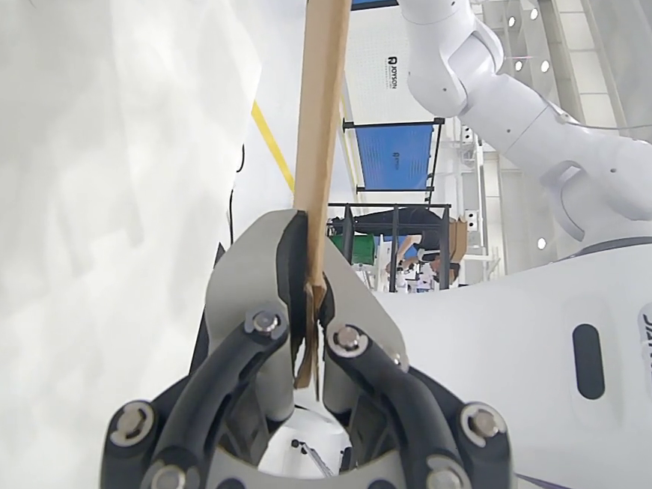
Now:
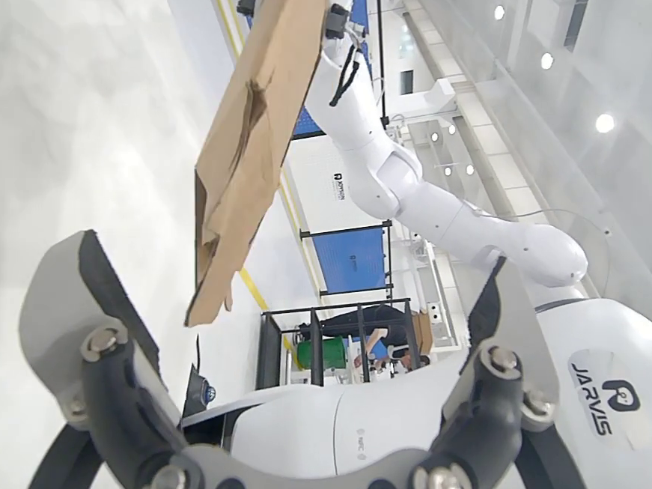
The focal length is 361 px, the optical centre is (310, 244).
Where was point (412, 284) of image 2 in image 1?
[453, 189]
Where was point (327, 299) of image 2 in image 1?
[363, 195]
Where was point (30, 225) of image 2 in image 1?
[4, 88]
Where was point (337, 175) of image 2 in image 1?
[392, 59]
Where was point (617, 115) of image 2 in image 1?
out of view
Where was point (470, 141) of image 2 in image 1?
[553, 31]
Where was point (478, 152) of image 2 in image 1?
[560, 45]
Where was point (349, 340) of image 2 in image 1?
[381, 239]
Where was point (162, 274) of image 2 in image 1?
[183, 160]
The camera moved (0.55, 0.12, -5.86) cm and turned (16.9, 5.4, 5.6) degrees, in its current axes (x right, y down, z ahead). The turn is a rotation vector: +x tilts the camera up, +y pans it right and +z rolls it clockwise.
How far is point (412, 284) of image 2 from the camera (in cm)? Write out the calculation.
Match in image 1: (453, 189)
Lens distortion: small
With the camera's turn undone = (453, 189) rotated by (-16.9, -5.4, -5.6) degrees = (413, 285)
Shift in x = 413 - 412 = 1 px, too small to triangulate
Depth: about 501.4 cm
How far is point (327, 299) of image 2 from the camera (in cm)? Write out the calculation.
Match in image 1: (363, 195)
Lens distortion: small
With the camera's turn undone = (363, 195) rotated by (-16.9, -5.4, -5.6) degrees = (329, 299)
Shift in x = 329 - 327 = 2 px, too small to triangulate
Depth: about 444.0 cm
